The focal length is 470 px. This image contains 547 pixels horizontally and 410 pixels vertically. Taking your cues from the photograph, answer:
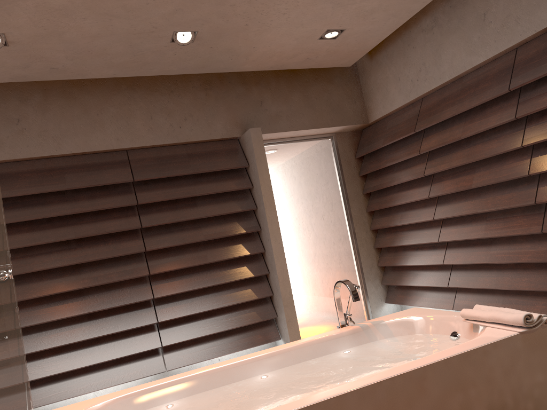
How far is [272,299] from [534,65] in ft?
8.62

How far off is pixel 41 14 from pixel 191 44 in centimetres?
101

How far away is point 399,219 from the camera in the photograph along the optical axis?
4.43 meters

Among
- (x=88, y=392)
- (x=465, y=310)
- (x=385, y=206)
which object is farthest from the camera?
(x=385, y=206)

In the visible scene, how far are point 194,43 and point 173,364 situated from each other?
242 centimetres

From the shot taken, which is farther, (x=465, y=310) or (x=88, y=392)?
(x=88, y=392)

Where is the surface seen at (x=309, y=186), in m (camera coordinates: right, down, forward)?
(0.35, -0.19, 4.72)

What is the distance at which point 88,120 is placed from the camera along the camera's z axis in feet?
12.4

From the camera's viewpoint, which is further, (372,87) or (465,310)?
(372,87)

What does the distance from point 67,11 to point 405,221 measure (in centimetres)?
315

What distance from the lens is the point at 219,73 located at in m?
4.24

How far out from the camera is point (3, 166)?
3.59m

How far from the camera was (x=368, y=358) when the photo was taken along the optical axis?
2210 millimetres

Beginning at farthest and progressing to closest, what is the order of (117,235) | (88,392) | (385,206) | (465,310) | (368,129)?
1. (368,129)
2. (385,206)
3. (117,235)
4. (88,392)
5. (465,310)

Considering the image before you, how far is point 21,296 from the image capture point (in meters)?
3.40

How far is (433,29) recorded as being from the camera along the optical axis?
3744 millimetres

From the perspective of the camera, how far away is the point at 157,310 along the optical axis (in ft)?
12.3

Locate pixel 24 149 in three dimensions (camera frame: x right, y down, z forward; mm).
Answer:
(-1887, -420, 3595)

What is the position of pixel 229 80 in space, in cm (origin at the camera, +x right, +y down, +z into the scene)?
(-39, -112, 427)

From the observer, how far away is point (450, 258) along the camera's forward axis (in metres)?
3.87

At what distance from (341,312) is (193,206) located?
1792 millimetres

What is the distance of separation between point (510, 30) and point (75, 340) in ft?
12.2

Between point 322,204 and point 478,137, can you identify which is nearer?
point 478,137
